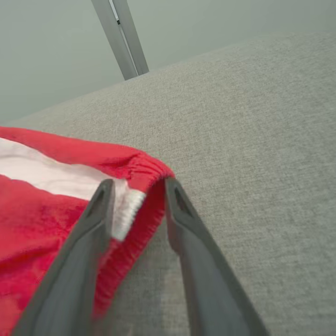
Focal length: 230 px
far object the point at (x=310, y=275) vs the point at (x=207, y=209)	the point at (x=207, y=209)
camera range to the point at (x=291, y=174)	14.0 cm
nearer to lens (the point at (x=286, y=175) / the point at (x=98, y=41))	the point at (x=286, y=175)
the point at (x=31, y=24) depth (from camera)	50.8 cm
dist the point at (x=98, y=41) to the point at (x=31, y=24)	16.9 cm
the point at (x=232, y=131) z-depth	17.5 cm
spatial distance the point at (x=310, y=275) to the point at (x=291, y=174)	5.5 cm
